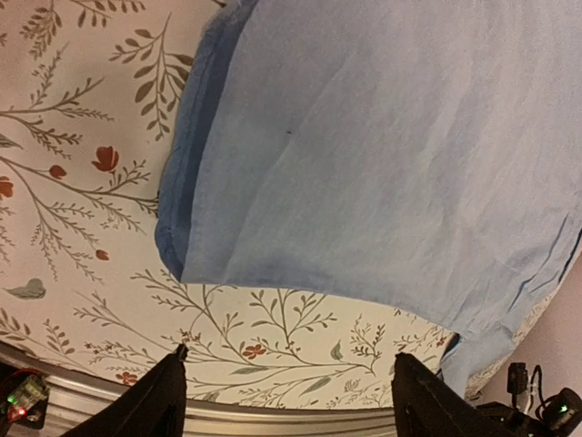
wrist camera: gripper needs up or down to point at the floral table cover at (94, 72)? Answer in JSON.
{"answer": "up"}

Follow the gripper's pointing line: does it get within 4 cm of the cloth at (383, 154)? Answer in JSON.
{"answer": false}

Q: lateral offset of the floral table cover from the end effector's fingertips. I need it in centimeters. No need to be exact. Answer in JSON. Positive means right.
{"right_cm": -8}

